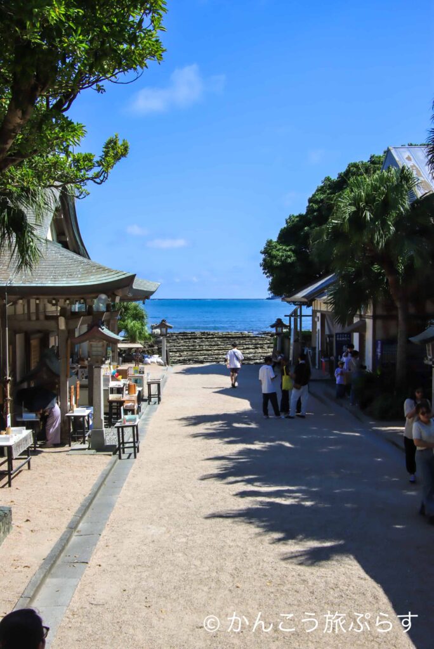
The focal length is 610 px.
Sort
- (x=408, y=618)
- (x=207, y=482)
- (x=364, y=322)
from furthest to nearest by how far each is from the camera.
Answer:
(x=364, y=322) > (x=207, y=482) > (x=408, y=618)

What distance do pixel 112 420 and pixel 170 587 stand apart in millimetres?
10795

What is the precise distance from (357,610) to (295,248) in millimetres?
29755

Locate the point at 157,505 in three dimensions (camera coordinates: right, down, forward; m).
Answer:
(-0.86, 2.62, 8.89)

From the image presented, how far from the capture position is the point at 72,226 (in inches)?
733

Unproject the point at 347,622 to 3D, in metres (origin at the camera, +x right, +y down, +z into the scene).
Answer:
(1.12, 2.57, 5.29)

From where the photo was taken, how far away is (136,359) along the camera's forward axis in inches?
1170

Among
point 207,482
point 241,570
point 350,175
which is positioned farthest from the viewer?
point 350,175

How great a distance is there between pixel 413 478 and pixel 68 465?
6144 millimetres

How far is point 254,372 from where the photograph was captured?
30.2 m

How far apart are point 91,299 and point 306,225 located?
912 inches

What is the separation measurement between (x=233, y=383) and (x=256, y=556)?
16700 millimetres

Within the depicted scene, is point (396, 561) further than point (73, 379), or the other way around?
point (73, 379)

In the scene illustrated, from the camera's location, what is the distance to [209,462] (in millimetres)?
11461

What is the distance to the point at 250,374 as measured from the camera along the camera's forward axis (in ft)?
96.1

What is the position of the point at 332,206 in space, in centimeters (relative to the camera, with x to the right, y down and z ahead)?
(608, -622, 3247)

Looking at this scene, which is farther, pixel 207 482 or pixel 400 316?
pixel 400 316

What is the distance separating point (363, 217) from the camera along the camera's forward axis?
50.5 feet

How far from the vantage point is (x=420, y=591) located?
5828 millimetres

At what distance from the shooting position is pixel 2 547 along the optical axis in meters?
7.19

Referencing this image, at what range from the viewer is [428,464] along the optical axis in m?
7.95

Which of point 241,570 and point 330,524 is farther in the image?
point 330,524

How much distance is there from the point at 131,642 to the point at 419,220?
13245 millimetres
